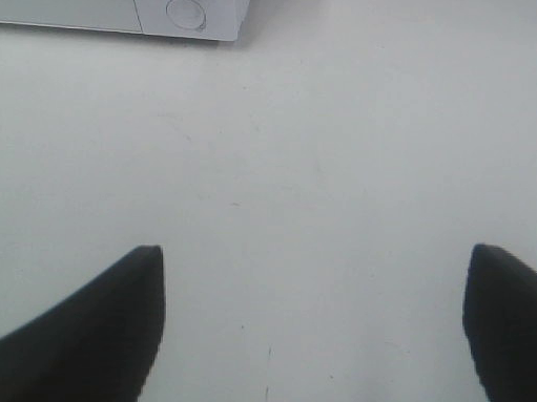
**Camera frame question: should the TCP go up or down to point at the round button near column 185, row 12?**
up

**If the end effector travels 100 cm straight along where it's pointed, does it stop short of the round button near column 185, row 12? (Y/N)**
N.

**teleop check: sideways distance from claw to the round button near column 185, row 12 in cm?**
left 11.4

